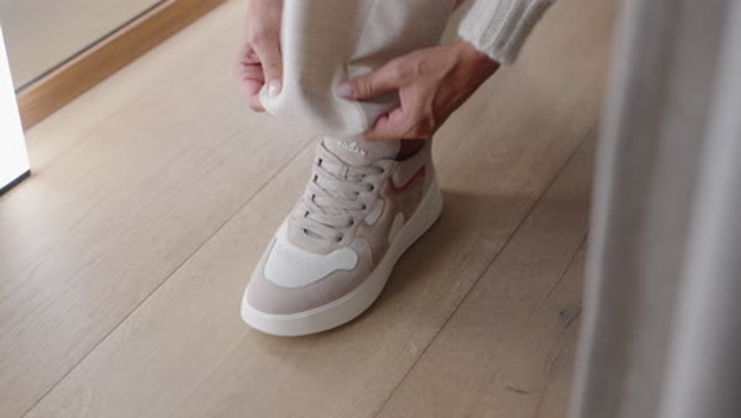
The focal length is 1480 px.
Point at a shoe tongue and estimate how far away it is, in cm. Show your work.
Position in the image: (361, 149)
Edge pixels: (325, 146), (398, 151)
Size in the image = sqrt((398 - 325)**2 + (151 - 146)**2) = 73 px
Real size ~ 7.2 cm
Depth = focal length * real size / size in the image = 1480 * 7.2 / 73 = 146.0 cm
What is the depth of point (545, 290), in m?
1.479
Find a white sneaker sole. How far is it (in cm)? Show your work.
Position in the image: (360, 292)
Edge pixels: (273, 334), (440, 212)
Size in the image = sqrt((440 - 273)**2 + (334 - 212)**2) = 207 px
Real size ~ 20.3 cm
Depth = focal length * real size / size in the image = 1480 * 20.3 / 207 = 145.1 cm
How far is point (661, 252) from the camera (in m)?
0.768
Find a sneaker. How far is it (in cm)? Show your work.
Position in the image: (342, 236)
Edge pixels: (263, 331), (428, 141)
Size in the image = sqrt((428 - 263)**2 + (331 - 141)**2) = 252 px
Real size ~ 24.8 cm
Depth = focal length * real size / size in the image = 1480 * 24.8 / 252 = 145.7 cm
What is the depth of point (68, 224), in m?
1.574
